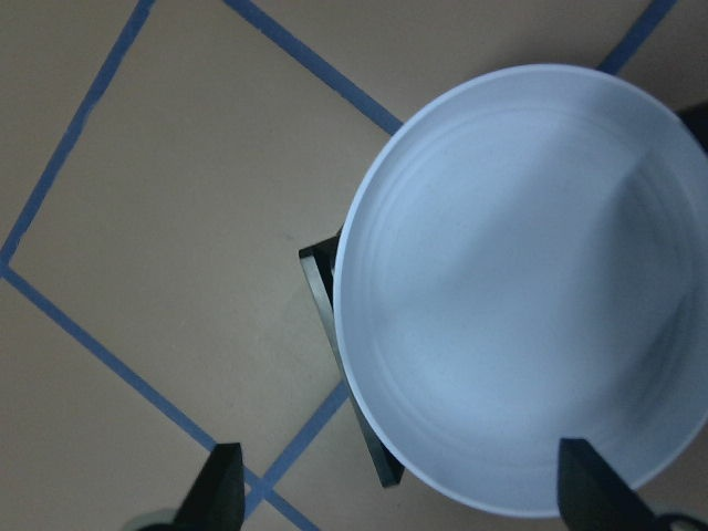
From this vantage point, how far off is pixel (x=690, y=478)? The estimated depth of pixel (x=690, y=478) from the camera is 290mm.
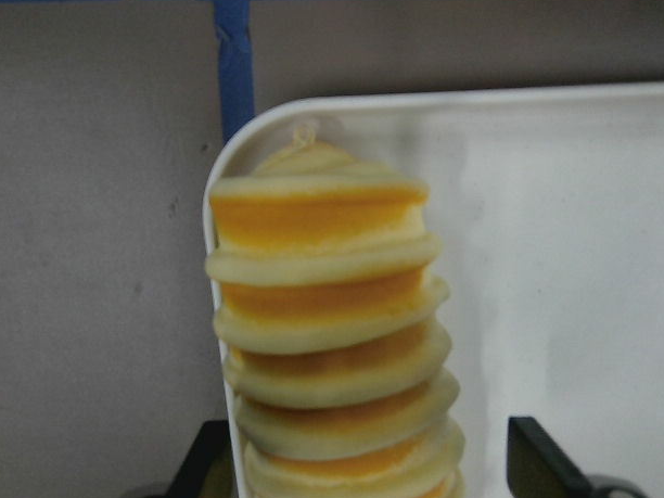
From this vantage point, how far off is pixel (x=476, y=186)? The estimated depth of pixel (x=476, y=186) from the camera is 152mm.
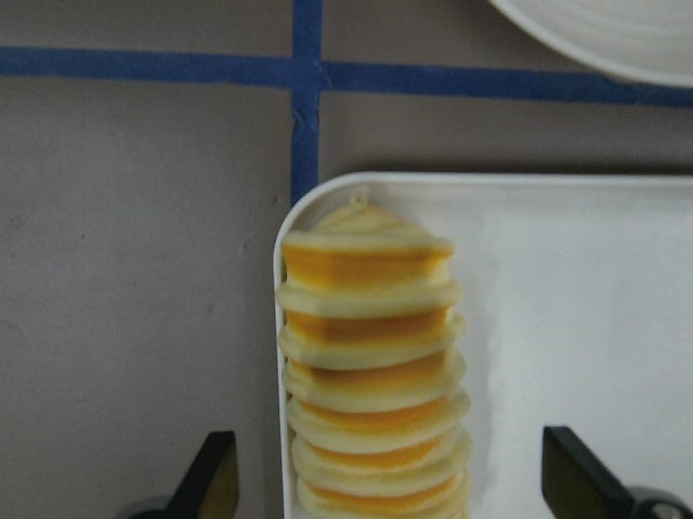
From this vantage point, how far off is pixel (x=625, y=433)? The estimated depth of pixel (x=625, y=433) from the camera is 204mm.
